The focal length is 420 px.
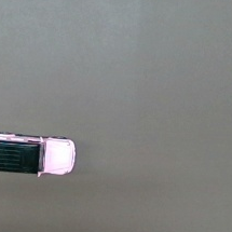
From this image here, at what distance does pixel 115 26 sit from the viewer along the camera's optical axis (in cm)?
60.7

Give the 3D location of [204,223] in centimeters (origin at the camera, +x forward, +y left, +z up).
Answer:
(65.3, -13.2, -16.5)

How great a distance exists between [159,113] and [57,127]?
0.147 metres

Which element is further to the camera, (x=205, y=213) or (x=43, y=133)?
(x=205, y=213)

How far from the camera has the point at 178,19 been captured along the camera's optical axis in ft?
2.033

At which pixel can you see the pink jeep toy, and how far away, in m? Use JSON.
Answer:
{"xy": [29, 155], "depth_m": 0.557}

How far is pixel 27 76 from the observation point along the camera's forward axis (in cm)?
59.4

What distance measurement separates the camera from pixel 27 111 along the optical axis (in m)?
0.598

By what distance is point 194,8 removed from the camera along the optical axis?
2.039 feet

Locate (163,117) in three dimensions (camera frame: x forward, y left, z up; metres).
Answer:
(0.629, -0.066, -0.003)

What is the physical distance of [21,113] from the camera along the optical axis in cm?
59.7

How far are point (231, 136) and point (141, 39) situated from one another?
194 mm

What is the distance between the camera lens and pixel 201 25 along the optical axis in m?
0.625

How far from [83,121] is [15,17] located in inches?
6.85

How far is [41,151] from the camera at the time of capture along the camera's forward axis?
56.6 cm

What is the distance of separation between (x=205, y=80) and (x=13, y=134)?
0.284m

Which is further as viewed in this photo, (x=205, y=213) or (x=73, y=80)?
(x=205, y=213)
